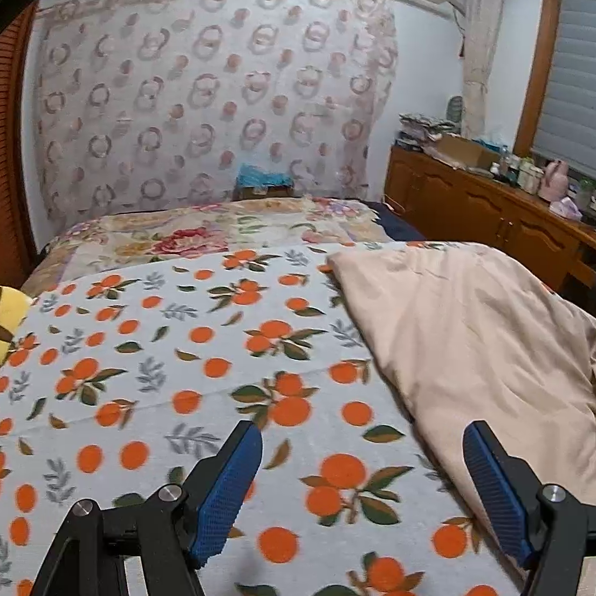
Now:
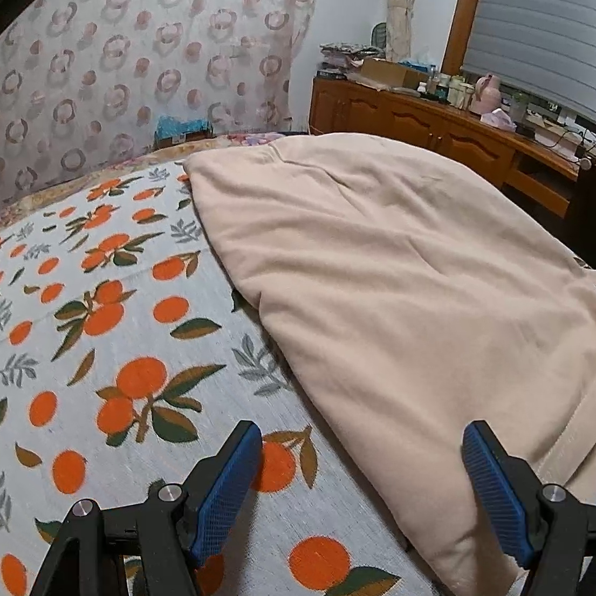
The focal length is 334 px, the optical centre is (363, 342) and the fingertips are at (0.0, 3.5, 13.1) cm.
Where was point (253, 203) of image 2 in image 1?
[401, 315]
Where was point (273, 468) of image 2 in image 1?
[451, 542]
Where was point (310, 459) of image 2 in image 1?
[476, 535]
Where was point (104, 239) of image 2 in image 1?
[263, 322]
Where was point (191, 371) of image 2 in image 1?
[387, 470]
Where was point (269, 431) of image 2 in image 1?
[449, 517]
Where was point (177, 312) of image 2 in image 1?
[363, 416]
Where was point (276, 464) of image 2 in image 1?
[454, 539]
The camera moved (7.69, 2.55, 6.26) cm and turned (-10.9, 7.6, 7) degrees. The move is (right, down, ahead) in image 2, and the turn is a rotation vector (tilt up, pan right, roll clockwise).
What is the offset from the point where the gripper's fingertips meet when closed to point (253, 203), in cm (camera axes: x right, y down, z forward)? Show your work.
In image 1: (401, 315)
Lens distortion: too large to triangulate
Depth by eye ≈ 20.8 cm
Right of the camera ≈ -7.6 cm
Down from the camera ≈ -9.6 cm
From the fingertips = (right, down, depth) - fingertips = (-7.6, -9.6, 20.8) - (0.0, 3.5, 13.1) = (-7.6, -13.1, 7.7) cm
Between the fingers? no
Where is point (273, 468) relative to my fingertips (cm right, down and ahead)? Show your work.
In image 1: (451, 542)
Lens distortion: too large to triangulate
Depth by eye ≈ 12.4 cm
Right of the camera ≈ -3.6 cm
Down from the camera ≈ 5.1 cm
From the fingertips = (right, down, depth) - fingertips = (-3.6, 5.1, 12.4) - (0.0, 3.5, 13.1) = (-3.6, 1.6, -0.7) cm
Between the fingers? maybe
